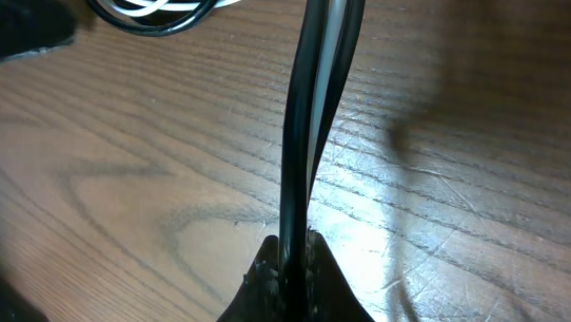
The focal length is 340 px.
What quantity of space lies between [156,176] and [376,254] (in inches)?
4.81

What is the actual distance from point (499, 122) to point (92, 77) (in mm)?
200

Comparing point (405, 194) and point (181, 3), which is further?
point (181, 3)

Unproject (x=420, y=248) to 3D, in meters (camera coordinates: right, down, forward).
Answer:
(0.051, 0.033, 0.130)

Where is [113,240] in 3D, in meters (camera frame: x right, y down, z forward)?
(-0.113, 0.052, 0.225)

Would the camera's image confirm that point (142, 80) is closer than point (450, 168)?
No

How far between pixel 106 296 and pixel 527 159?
26.8 centimetres

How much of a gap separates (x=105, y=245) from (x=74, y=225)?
0.034 metres

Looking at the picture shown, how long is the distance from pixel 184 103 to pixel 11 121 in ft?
0.563

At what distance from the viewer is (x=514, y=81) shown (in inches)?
4.03

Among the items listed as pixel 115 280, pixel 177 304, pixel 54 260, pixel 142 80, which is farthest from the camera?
pixel 54 260

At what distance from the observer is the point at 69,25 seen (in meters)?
0.143

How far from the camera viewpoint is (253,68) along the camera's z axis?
14.3 cm

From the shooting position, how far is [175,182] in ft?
0.599

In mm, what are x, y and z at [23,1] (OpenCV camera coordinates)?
(-103, -63, 132)

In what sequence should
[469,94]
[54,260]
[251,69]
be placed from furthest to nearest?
[54,260]
[251,69]
[469,94]

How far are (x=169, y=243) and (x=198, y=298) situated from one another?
36mm

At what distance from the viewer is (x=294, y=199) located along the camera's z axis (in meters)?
0.078

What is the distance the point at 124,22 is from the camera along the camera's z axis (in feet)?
0.552

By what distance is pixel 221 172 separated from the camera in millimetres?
166

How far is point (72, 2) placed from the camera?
18.4cm

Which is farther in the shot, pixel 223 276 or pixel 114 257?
pixel 114 257

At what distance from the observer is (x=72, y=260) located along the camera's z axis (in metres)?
0.258
